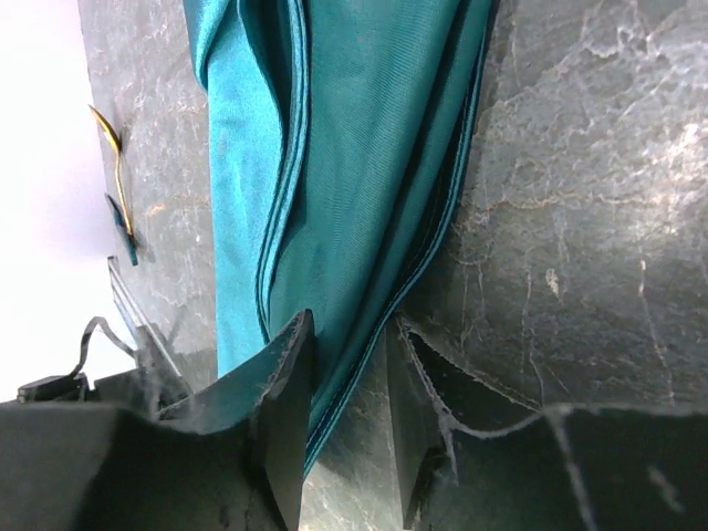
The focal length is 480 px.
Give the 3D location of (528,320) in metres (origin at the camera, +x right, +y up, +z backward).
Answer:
(0.043, -0.013, -0.117)

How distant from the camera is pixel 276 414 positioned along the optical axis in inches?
3.02

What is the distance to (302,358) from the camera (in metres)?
0.113

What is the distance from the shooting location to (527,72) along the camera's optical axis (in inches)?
4.13

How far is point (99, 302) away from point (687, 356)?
0.799 meters

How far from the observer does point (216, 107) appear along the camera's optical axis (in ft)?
0.684

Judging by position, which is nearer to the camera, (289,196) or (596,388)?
(596,388)

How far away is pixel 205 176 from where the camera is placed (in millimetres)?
292

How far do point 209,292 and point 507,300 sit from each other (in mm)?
250

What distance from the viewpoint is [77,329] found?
736mm

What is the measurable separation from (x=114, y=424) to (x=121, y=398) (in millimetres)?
494

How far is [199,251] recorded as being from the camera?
330mm

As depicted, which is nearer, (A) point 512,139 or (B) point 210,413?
(B) point 210,413

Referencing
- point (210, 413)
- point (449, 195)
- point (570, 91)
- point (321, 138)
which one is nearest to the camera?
point (210, 413)

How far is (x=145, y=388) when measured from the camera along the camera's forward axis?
48.2 centimetres

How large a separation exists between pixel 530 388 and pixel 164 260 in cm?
37.3

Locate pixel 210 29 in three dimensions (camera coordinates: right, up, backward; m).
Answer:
(-0.057, 0.094, -0.190)

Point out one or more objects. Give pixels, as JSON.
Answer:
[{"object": "gold spoon", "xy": [114, 160]}]
